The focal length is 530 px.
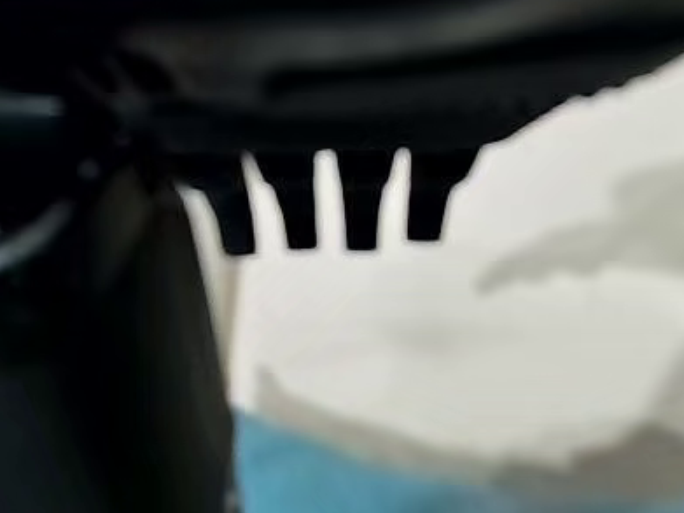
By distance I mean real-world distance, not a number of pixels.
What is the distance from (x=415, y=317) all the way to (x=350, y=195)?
26.1cm

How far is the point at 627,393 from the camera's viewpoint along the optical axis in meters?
0.256

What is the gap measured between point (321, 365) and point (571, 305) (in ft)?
0.754

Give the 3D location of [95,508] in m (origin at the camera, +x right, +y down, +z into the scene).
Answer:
(-0.035, 0.036, 0.076)

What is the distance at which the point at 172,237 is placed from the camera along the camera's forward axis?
0.271ft

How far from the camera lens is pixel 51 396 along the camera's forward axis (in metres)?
0.067

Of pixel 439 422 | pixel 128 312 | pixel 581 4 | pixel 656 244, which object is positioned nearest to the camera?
pixel 581 4

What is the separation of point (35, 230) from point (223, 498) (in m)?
0.062

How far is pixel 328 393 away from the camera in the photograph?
43.9cm

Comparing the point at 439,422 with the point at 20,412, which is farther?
the point at 439,422

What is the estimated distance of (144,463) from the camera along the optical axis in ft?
0.259

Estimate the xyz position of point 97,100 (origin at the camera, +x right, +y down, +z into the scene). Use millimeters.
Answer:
(-29, -18, 63)

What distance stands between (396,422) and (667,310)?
0.620 feet

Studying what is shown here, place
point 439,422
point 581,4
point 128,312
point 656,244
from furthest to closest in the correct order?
point 439,422, point 656,244, point 128,312, point 581,4

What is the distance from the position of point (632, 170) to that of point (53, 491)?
295 mm

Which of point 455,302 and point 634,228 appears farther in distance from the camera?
point 455,302

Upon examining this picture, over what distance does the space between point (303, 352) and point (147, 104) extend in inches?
16.82

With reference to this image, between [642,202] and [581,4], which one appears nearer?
[581,4]

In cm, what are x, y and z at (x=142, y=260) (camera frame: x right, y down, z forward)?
(-2.8, 0.0, 7.5)

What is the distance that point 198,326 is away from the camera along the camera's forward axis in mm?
91

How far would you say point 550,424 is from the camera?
0.282 meters

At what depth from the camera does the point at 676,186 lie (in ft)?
0.859

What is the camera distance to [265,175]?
117mm
